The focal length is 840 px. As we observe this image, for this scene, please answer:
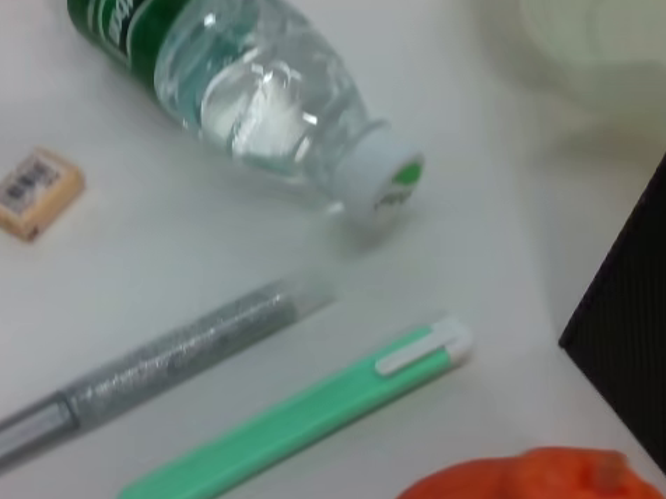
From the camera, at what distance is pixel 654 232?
231 mm

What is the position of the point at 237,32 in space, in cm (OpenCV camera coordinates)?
(-3.4, -7.6, 29.8)

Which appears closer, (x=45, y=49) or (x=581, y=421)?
(x=581, y=421)

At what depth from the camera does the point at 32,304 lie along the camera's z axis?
0.980ft

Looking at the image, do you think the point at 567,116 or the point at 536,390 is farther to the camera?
the point at 567,116

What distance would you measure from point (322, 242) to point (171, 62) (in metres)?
0.086

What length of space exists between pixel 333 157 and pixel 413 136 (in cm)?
6.6

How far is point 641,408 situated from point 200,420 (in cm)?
14.1

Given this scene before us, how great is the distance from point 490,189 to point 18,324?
0.184 m

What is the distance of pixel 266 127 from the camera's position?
302 millimetres

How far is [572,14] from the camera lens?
38.5 centimetres

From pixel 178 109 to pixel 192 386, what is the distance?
0.104 metres

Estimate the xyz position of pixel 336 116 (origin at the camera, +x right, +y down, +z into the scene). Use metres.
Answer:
(0.001, -0.047, 0.298)

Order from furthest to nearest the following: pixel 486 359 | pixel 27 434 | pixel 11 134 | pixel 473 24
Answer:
pixel 473 24 > pixel 11 134 > pixel 486 359 > pixel 27 434

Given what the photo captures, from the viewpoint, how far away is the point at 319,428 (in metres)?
0.269

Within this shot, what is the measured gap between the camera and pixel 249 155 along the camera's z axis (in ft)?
1.019

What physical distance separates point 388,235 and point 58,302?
0.405 ft

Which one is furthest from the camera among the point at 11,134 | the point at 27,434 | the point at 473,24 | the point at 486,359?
the point at 473,24

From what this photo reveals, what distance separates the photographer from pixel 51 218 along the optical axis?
1.038 ft

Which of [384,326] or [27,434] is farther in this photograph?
[384,326]

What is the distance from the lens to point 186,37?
30.2 cm

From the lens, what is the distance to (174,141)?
0.344 meters

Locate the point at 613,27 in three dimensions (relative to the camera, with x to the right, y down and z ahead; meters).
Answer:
(0.125, -0.099, 0.385)
